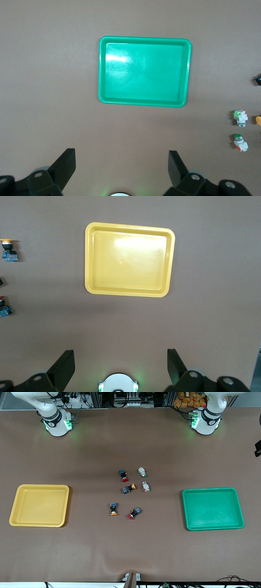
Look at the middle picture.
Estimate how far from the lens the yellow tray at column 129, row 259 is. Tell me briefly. The z-distance from the camera to the yellow tray at column 129, row 259 is 0.624 m.
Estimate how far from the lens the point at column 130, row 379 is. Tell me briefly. The z-distance from the camera to the point at column 130, row 379 is 0.738 m.
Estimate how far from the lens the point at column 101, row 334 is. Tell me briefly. The z-distance from the camera to the point at column 101, row 334 is 0.694 m.
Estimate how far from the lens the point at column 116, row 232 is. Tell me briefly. The z-distance from the camera to the point at column 116, row 232 is 0.598 m.
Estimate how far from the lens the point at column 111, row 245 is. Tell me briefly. The z-distance from the camera to the point at column 111, row 245 is 0.609 m.
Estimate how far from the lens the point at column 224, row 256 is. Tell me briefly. The z-distance from the camera to the point at column 224, row 256 is 0.637 m.
